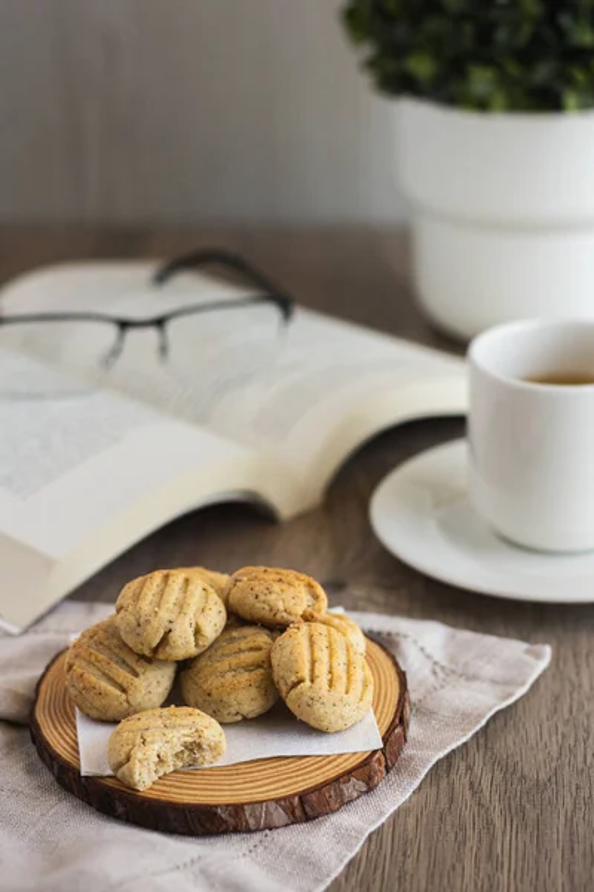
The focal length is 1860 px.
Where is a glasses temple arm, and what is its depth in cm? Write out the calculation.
Pixel: (226, 263)
Edge pixels: (168, 260), (290, 295)
Size in pixels = √((290 − 168)² + (295 − 260)²) = 127 px
Actual size ≈ 7.0 cm
Depth = focal length × actual size ÷ size in pixels = 1860 × 7.0 ÷ 127 = 102.5 cm
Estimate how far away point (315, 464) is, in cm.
81.7
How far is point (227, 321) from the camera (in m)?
0.971
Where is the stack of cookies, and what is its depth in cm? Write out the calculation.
Pixel: (214, 665)
Edge pixels: (69, 692), (363, 635)
Size in pixels = √((363 − 69)² + (692 − 635)²) = 299 px
Actual size ≈ 9.9 cm
Depth = focal length × actual size ÷ size in pixels = 1860 × 9.9 ÷ 299 = 61.6 cm
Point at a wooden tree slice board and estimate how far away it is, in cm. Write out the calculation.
Pixel: (227, 782)
Edge pixels: (55, 773), (394, 764)
Size in pixels = √((394 − 55)² + (773 − 764)²) = 339 px
Actual size ≈ 10.8 cm
Depth = focal length × actual size ÷ size in pixels = 1860 × 10.8 ÷ 339 = 59.3 cm
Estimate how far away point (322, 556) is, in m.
0.779
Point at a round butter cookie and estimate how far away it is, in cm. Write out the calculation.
Pixel: (164, 744)
Edge pixels: (107, 757), (222, 730)
Size in pixels = √((222 − 107)² + (757 − 730)²) = 118 px
Actual size ≈ 3.7 cm
Depth = focal length × actual size ÷ size in pixels = 1860 × 3.7 ÷ 118 = 58.3 cm
